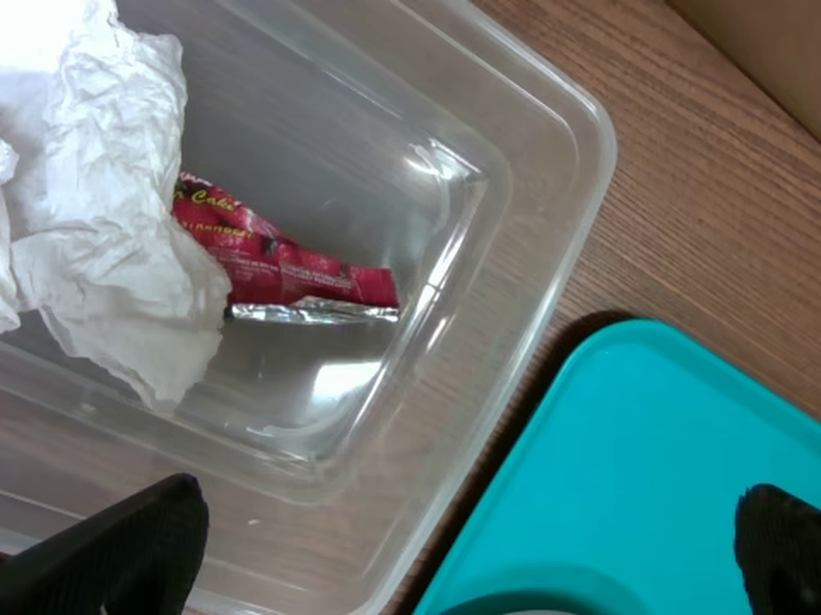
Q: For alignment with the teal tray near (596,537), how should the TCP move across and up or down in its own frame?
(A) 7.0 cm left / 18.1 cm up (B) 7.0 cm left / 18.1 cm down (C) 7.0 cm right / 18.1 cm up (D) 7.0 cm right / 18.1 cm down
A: (D)
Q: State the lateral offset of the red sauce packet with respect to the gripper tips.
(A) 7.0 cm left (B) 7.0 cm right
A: (A)
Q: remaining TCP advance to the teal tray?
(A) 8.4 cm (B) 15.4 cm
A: (B)
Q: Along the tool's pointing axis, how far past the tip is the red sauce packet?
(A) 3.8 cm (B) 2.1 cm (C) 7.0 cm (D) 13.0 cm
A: (D)
